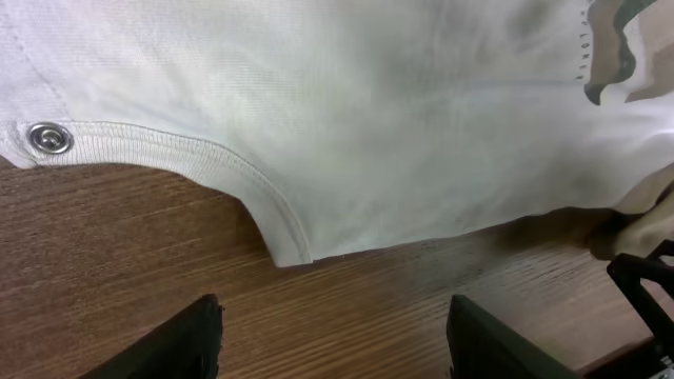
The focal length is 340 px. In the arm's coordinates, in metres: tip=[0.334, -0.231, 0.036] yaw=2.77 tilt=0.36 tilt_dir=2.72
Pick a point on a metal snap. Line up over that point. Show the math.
Metal snap: pixel (45, 138)
Where the gripper would land: (295, 224)
Offset right in the picture ≈ -0.067 m
Offset up in the picture ≈ 0.043 m
Picture right, in the arm's axes = (cos(yaw), sin(yaw)) = (cos(2.77), sin(2.77)) = (-0.932, 0.363)
Picture up, in the arm's axes = (-sin(yaw), cos(yaw)) = (-0.363, -0.932)
Move = offset right · picture right + offset up · picture up = -0.067 · (-0.932, 0.363) + 0.043 · (-0.363, -0.932) = (0.047, -0.064) m
Target = tip + move = (0.334, -0.231) + (0.047, -0.064) = (0.381, -0.295) m
Length of the move = √(0.047² + (-0.064)²) = 0.079 m
Lined up to begin with (within 0.02 m)? 0.079 ≥ 0.02, so no
